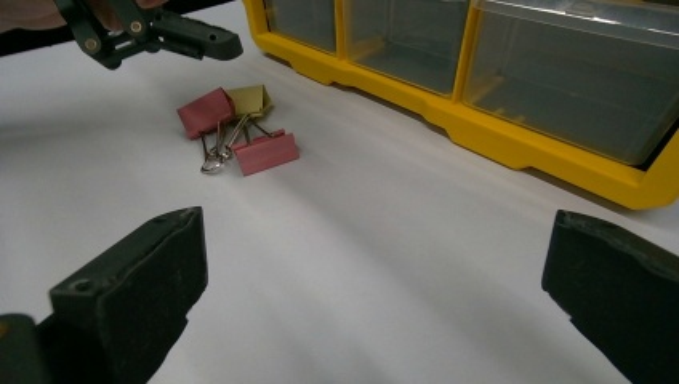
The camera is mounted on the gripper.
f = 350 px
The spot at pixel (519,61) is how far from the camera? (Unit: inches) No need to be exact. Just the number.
8
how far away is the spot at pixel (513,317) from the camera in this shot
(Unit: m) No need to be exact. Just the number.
0.16
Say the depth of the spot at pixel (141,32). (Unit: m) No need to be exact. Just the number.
0.17
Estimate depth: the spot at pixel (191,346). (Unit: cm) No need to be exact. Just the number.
16
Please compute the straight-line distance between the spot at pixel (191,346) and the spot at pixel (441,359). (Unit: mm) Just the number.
112
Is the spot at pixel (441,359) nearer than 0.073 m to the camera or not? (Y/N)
N
